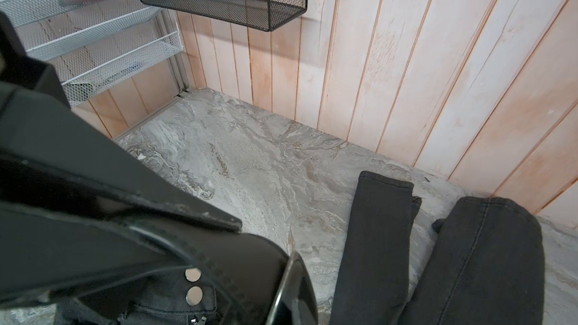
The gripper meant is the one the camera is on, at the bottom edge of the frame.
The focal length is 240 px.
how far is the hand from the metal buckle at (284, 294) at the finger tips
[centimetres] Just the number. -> 1.6
